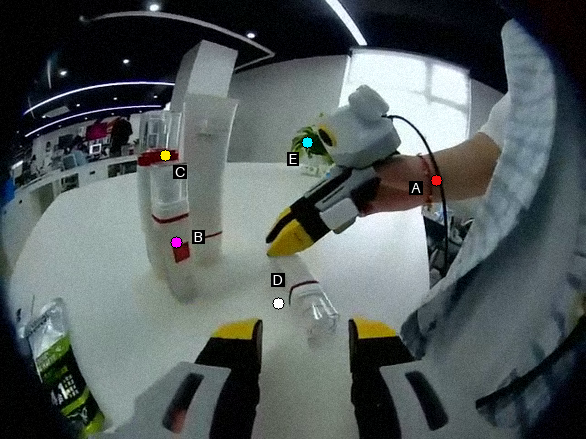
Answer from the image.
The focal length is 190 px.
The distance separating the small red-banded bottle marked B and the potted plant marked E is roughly 106.9 cm.
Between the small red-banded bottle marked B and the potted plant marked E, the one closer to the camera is the small red-banded bottle.
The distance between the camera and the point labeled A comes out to 17.4 cm.
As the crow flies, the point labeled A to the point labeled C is 27.4 cm.
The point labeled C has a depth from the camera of 12.8 cm.
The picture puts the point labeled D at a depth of 17.8 cm.
